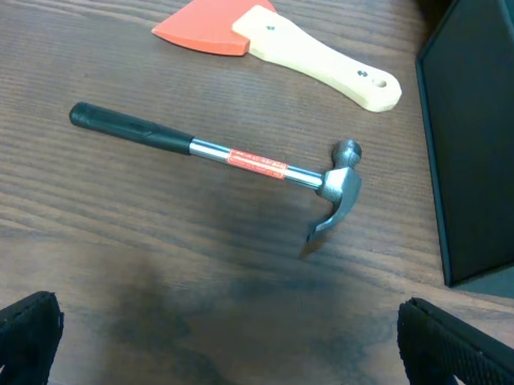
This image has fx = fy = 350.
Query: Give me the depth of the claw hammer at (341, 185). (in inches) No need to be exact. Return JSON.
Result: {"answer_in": 8}
